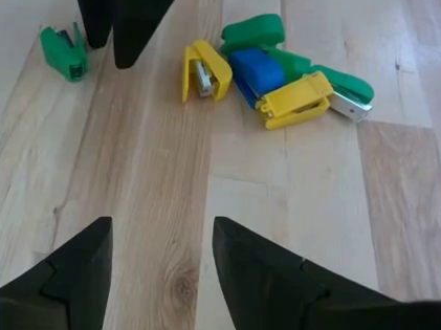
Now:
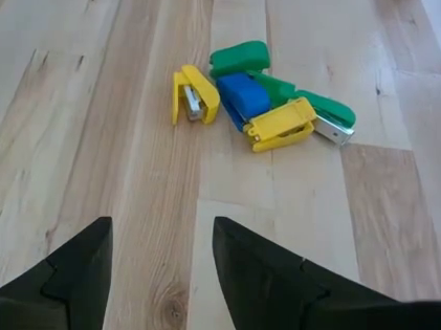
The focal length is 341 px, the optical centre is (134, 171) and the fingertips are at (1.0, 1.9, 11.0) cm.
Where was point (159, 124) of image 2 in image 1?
[169, 100]
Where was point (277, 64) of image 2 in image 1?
[291, 38]
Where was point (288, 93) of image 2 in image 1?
[303, 68]
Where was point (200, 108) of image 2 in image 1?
[211, 84]
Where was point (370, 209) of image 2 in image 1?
[387, 187]
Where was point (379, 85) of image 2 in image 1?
[399, 60]
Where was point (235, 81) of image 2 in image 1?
[248, 56]
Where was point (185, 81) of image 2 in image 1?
[197, 56]
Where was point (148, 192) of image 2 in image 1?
[157, 169]
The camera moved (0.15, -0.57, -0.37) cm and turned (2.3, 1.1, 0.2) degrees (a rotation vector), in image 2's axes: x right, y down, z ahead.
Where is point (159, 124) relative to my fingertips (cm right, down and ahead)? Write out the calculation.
In image 1: (169, 100)
Lens distortion: small
Corrected for the turn = (169, 100) rotated by (-2.3, -1.1, -0.2) degrees = (162, 114)
Shift in y = 114 - 124 = -10 px
Pixels from centre = 114 - 171 = -57 px
Depth = (focal length * move down - pixels from centre * move ahead) / shift = (341 * (-0.57) - (-57) * (-0.37)) / (-10) = (-194.37 - 21.09) / (-10) = -215.46 / (-10) = 21.5 cm
Right of the camera = (x - centre x) * depth / focal length = (159 - 134) * 21.5 / 341 = 1.6 cm
Down from the camera = (y - centre y) * depth / focal length = (124 - 171) * 21.5 / 341 = -3.0 cm
Offset = (right, down, depth) - fingertips = (1.6, -3.0, 21.5) - (1.0, 1.9, 11.0) = (0.6, -4.9, 10.5) cm
Between the fingers? no
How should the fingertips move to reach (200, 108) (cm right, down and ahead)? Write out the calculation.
In image 1: (211, 84)
Lens distortion: small
Corrected for the turn = (211, 84) rotated by (-2.3, -1.1, -0.2) degrees = (203, 99)
Shift in y = 99 - 108 = -9 px, too small to triangulate
Depth by eye: about 21.6 cm
Right of the camera = (x - centre x) * depth / focal length = (200 - 134) * 21.6 / 341 = 4.2 cm
Down from the camera = (y - centre y) * depth / focal length = (108 - 171) * 21.6 / 341 = -4.0 cm
Offset = (right, down, depth) - fingertips = (4.2, -4.0, 21.6) - (1.0, 1.9, 11.0) = (3.2, -5.9, 10.6) cm
Between the fingers? no
